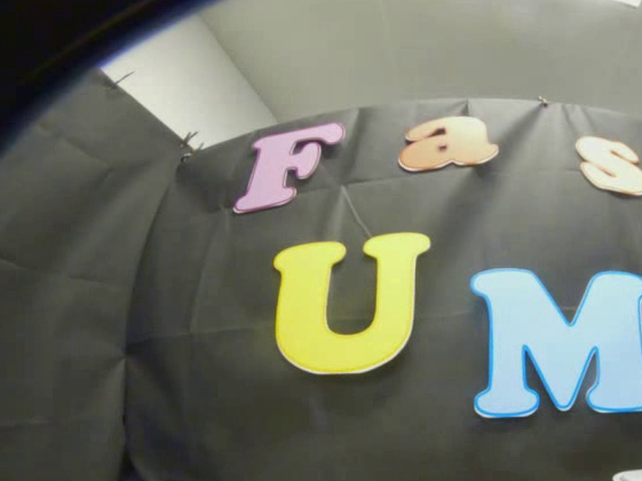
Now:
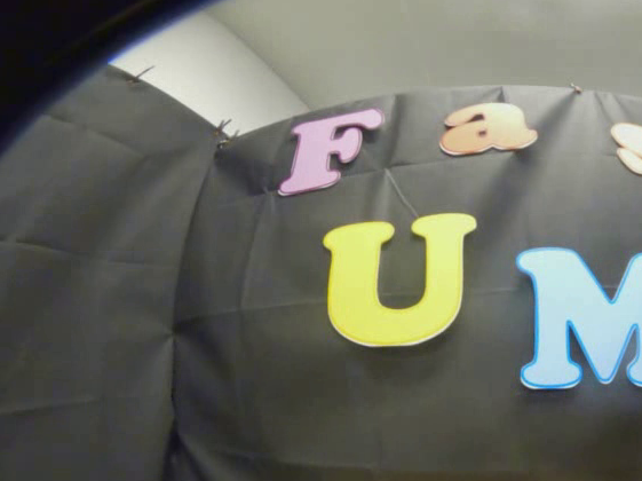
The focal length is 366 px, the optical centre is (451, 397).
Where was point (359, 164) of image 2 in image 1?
[316, 180]
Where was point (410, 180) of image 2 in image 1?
[365, 197]
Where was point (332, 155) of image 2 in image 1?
[289, 171]
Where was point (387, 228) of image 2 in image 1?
[338, 248]
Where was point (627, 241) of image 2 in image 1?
[588, 259]
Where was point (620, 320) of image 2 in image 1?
[579, 343]
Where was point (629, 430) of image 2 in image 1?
[590, 459]
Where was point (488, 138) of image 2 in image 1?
[448, 153]
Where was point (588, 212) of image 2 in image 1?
[548, 230]
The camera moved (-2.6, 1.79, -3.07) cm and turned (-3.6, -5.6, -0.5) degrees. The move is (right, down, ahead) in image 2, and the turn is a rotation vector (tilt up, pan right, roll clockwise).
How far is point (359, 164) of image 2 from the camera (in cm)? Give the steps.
Match in image 1: (316, 180)
Lens distortion: too large to triangulate
Depth by eye ≈ 67.0 cm
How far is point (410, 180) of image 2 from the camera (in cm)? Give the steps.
Match in image 1: (365, 197)
Lens distortion: too large to triangulate
Depth by eye ≈ 66.1 cm
